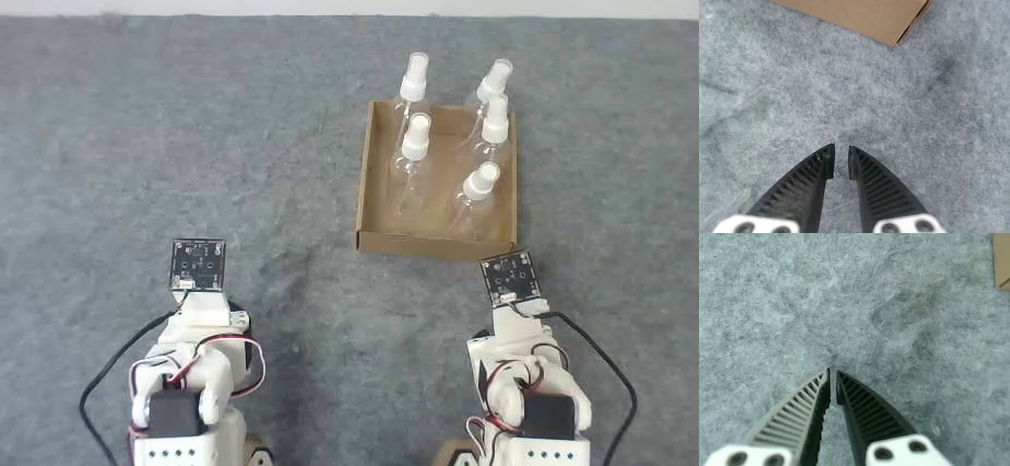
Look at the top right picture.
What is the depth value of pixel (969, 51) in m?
It's roughly 0.157 m from the lens.

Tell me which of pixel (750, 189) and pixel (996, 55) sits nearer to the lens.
That's pixel (750, 189).

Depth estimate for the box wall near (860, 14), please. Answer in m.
The depth is 0.132 m.

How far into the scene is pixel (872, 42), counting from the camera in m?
Somewhere near 0.150 m.

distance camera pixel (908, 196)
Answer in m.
Somewhere near 0.090 m.

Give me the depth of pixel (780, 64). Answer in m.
Pixel (780, 64) sits about 0.141 m away.

